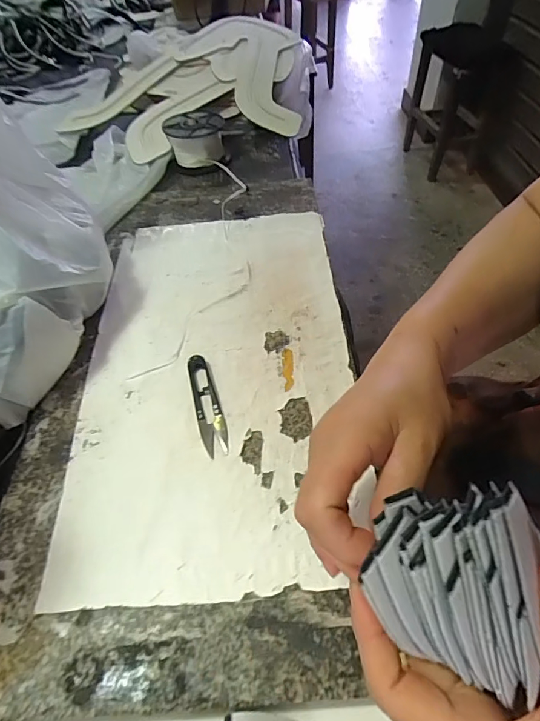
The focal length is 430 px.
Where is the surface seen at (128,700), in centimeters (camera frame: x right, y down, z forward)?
(-8.4, 20.3, 25.5)

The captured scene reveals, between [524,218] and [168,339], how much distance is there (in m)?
0.331

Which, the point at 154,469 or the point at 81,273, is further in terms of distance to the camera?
the point at 81,273

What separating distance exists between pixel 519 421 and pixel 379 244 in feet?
4.874

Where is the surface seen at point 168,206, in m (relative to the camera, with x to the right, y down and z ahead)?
(-0.142, -0.216, 0.598)

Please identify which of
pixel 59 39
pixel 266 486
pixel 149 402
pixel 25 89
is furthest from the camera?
pixel 59 39

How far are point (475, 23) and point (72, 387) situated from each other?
7.140ft

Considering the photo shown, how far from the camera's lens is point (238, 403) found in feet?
1.248

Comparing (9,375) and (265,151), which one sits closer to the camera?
(9,375)

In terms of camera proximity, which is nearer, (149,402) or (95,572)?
(95,572)

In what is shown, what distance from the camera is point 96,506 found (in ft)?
1.085

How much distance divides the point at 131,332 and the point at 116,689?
303 millimetres

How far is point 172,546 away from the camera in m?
0.307

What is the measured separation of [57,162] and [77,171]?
6.7 centimetres

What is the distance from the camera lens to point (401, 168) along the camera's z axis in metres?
2.106

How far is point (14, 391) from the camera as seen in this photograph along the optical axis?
1.180 feet

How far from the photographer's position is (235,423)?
1.208 feet

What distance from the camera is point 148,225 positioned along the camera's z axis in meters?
0.573

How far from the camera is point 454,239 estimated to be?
1671 mm

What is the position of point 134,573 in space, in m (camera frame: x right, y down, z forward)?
(-0.095, 0.148, 0.297)

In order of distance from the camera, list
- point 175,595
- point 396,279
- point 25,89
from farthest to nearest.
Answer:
point 396,279, point 25,89, point 175,595

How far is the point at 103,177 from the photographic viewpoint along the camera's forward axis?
682 millimetres

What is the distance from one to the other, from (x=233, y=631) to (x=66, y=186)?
18.07 inches
